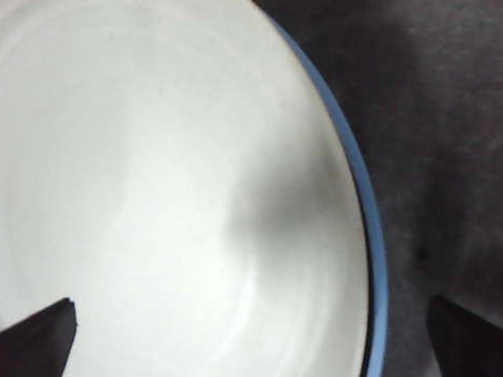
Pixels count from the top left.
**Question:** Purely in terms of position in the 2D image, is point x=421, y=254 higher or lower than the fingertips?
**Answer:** Point x=421, y=254 is higher in the 2D image.

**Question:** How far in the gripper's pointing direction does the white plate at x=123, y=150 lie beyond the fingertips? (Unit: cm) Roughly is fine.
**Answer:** I'd say 7 cm.

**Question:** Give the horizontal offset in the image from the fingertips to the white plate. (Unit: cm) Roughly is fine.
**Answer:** 5 cm to the left, roughly.

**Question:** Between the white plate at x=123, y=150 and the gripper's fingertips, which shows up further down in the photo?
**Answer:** The gripper's fingertips are further down in the photo.

